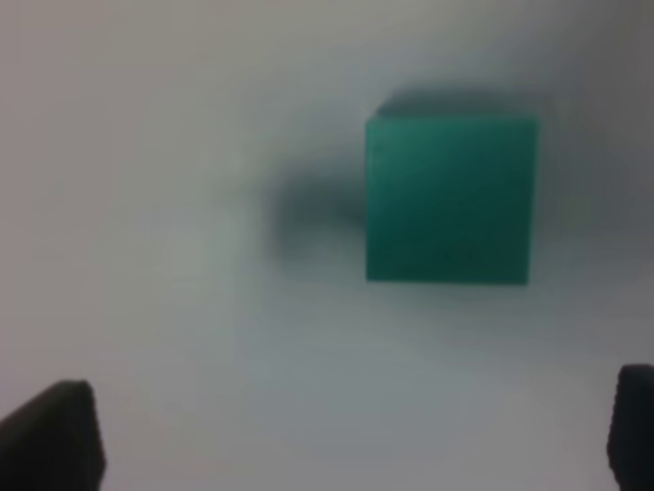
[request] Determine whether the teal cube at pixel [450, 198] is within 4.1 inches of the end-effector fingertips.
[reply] yes
